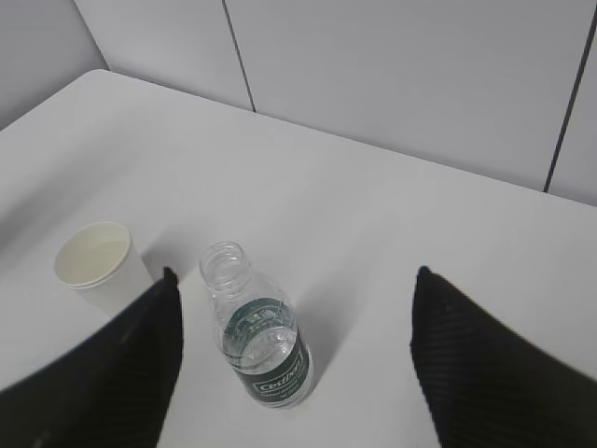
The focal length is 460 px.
### Does moving the paper cup to the image centre require increasing its x-coordinate?
Yes.

### If the paper cup and the bottle @ <259, 341> swapped places, which one would move leftward in the picture, the bottle @ <259, 341> or the paper cup?
The bottle.

